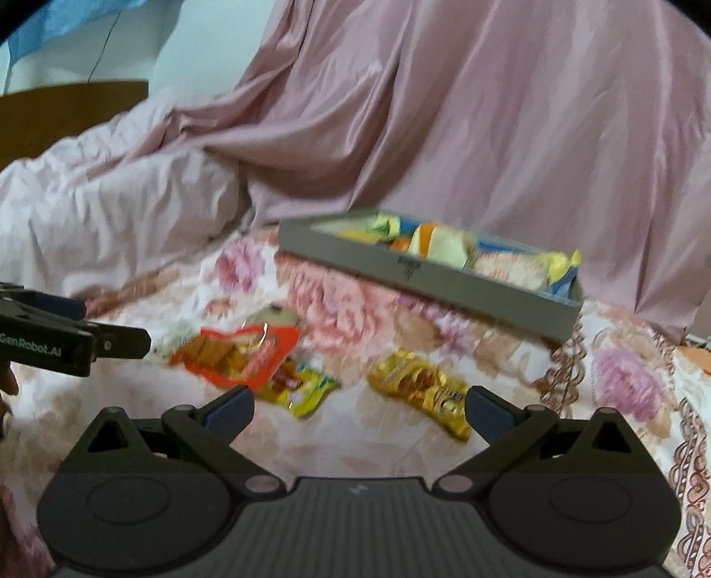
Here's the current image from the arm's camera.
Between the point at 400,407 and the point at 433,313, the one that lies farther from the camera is the point at 433,313.
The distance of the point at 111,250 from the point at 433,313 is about 0.40 meters.
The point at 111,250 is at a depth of 0.33 meters.
